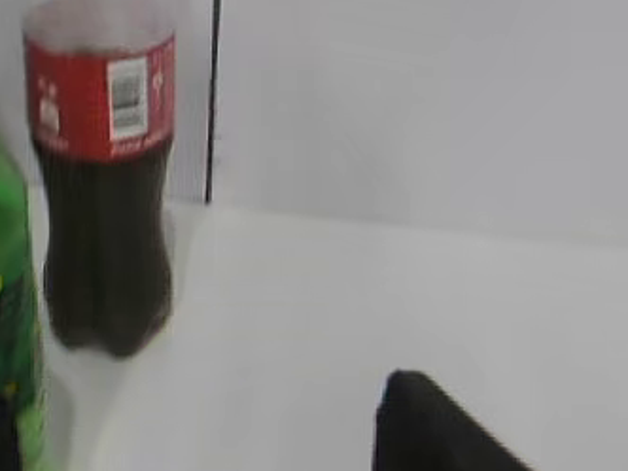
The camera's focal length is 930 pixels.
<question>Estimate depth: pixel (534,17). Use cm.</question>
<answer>That's 50 centimeters.</answer>
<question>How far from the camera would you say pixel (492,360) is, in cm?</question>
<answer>I'd say 46 centimeters.</answer>
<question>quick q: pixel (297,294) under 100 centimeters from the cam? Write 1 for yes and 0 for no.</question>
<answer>1</answer>
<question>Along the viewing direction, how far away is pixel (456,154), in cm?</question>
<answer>54 centimeters, roughly.</answer>
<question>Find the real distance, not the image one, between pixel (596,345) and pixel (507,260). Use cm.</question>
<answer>Around 8 centimeters, point to point.</answer>
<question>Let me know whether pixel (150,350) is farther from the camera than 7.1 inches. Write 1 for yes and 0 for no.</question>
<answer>1</answer>
